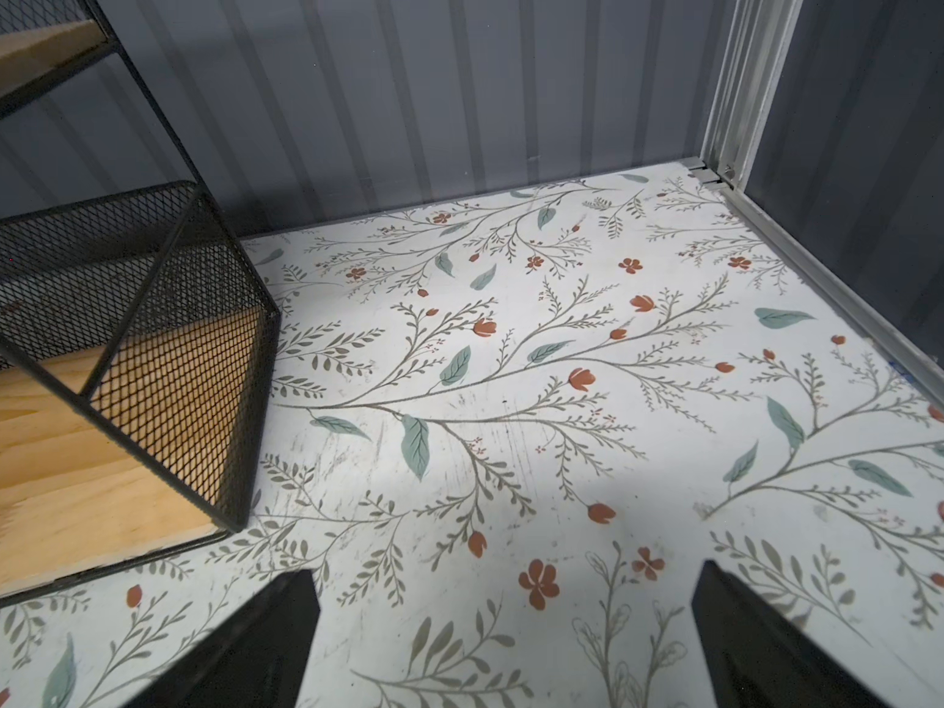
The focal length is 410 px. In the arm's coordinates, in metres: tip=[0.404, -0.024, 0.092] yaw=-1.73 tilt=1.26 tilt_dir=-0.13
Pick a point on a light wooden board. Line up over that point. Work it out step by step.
Light wooden board: at (52, 505)
Spot straight below the gripper: (529, 675)
Gap right in the image ≈ -0.231 m
Gap up in the image ≈ 0.063 m
Image right, in the arm's axes = (cos(yaw), sin(yaw)) = (cos(-1.73), sin(-1.73)) = (-0.159, -0.987)
Image up, in the arm's axes = (-sin(yaw), cos(yaw)) = (0.987, -0.159)
Move = gap right * image right + gap up * image up = -0.231 * (-0.159, -0.987) + 0.063 * (0.987, -0.159) = (0.099, 0.218) m
Goal = tip + move = (0.404, -0.024) + (0.099, 0.218) = (0.503, 0.194) m
Length of the move = sqrt(0.099^2 + 0.218^2) = 0.239 m
Lined up before moving (within 0.02 m)? 0.239 >= 0.02, so no
